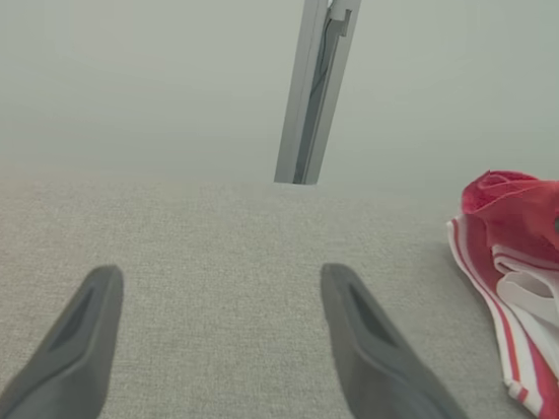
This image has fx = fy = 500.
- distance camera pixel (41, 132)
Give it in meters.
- 0.714 m
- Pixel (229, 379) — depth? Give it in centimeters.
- 24.8 cm
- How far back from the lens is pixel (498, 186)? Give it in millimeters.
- 339 mm
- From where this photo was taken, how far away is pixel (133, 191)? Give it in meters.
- 0.419 m
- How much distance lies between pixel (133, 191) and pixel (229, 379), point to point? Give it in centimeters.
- 22.2 cm
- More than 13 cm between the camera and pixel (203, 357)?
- yes
